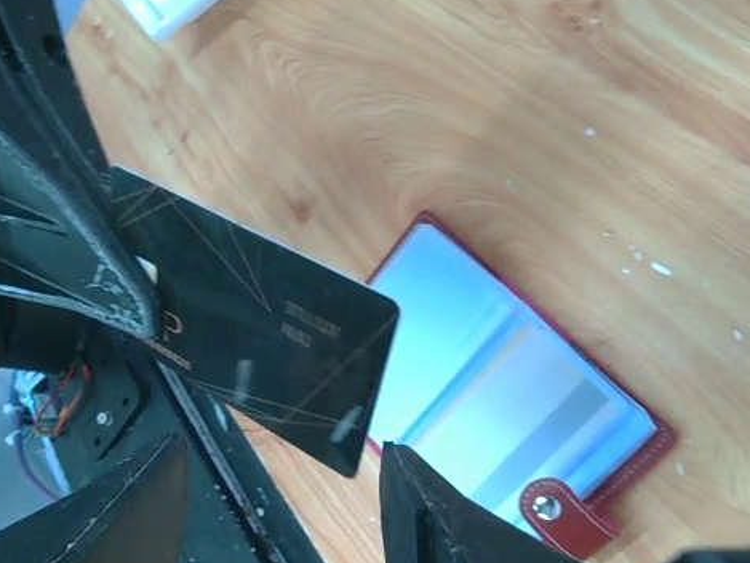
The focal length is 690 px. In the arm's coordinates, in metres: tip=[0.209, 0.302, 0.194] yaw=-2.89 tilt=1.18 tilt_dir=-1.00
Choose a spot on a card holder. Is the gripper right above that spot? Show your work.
Card holder: at (557, 509)
Where the gripper would land: (335, 456)
Error right in the picture ≈ 0.008 m
Error up in the picture ≈ -0.014 m
Picture right, in the arm's axes = (cos(yaw), sin(yaw)) = (cos(-2.89), sin(-2.89)) = (-0.969, -0.249)
Picture up, in the arm's axes = (-sin(yaw), cos(yaw)) = (0.249, -0.969)
Move = error right × picture right + error up × picture up = 0.008 × (-0.969, -0.249) + (-0.014) × (0.249, -0.969) = (-0.011, 0.012) m
Target = tip + move = (0.209, 0.302) + (-0.011, 0.012) = (0.198, 0.314) m
Distance to move = √((-0.011)² + 0.012²) = 0.016 m
Lined up (within 0.02 m)? 0.016 < 0.02, so yes
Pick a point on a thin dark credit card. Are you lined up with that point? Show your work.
Thin dark credit card: at (279, 328)
Where the gripper would land: (335, 456)
Error right in the picture ≈ -0.003 m
Error up in the picture ≈ 0.029 m
Picture right, in the arm's axes = (cos(yaw), sin(yaw)) = (cos(-2.89), sin(-2.89)) = (-0.969, -0.249)
Picture up, in the arm's axes = (-sin(yaw), cos(yaw)) = (0.249, -0.969)
Move = error right × picture right + error up × picture up = -0.003 × (-0.969, -0.249) + 0.029 × (0.249, -0.969) = (0.010, -0.027) m
Target = tip + move = (0.209, 0.302) + (0.010, -0.027) = (0.219, 0.275) m
Distance to move = √(0.010² + (-0.027)²) = 0.029 m
Lined up (within 0.02 m)? 0.029 ≥ 0.02, so no
